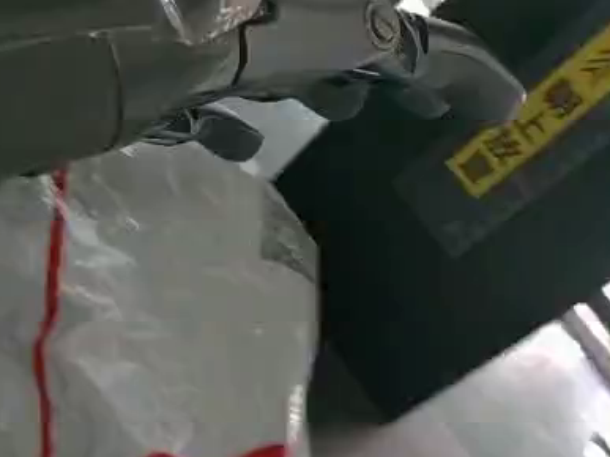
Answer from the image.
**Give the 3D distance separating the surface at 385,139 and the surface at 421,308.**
Around 9 cm.

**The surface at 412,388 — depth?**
Around 37 cm.

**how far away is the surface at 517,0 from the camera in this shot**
Around 30 cm.

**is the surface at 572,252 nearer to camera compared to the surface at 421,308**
Yes.

